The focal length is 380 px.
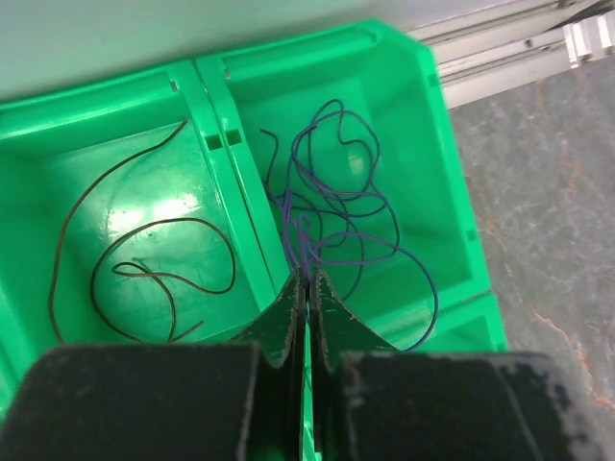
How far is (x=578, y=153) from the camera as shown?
0.327 m

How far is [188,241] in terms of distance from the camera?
0.825ft

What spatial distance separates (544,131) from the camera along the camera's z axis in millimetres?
317

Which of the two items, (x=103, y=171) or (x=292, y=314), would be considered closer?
(x=292, y=314)

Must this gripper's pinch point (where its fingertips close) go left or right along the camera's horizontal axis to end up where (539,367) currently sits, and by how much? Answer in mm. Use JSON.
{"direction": "right", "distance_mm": 22}

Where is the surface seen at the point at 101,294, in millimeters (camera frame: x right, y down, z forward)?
(-137, 41, 241)

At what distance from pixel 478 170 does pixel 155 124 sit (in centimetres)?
24.3

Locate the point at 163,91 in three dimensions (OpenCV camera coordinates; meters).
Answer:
(-0.081, -0.075, 0.202)

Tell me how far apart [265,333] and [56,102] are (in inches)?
7.43

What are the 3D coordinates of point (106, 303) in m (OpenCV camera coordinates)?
(-0.134, 0.046, 0.242)

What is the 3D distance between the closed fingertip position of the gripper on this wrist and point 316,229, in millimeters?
124

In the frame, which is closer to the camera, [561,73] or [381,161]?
[381,161]

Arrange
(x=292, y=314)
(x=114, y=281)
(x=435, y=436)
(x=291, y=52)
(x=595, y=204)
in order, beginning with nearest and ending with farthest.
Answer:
(x=435, y=436)
(x=292, y=314)
(x=291, y=52)
(x=114, y=281)
(x=595, y=204)

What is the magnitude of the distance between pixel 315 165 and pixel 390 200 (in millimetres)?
62

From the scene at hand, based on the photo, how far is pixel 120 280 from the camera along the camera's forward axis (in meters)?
0.243

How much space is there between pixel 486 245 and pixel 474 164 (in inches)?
2.65

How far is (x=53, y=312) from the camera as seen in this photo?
0.191 metres

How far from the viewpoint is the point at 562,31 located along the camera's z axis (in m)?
0.335

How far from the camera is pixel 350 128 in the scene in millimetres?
272

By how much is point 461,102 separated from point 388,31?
10.4 centimetres

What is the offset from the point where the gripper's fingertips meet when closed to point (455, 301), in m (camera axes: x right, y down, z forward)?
(0.084, 0.020, 0.065)

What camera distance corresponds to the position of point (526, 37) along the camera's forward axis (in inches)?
12.90

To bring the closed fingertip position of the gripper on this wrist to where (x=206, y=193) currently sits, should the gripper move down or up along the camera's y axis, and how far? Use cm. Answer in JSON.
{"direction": "up", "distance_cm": 4.5}

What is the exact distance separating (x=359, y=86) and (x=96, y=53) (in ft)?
0.543

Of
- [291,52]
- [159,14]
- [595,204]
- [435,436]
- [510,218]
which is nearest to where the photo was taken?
[435,436]

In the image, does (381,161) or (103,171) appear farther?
(381,161)

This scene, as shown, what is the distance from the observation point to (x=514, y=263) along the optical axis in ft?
1.045
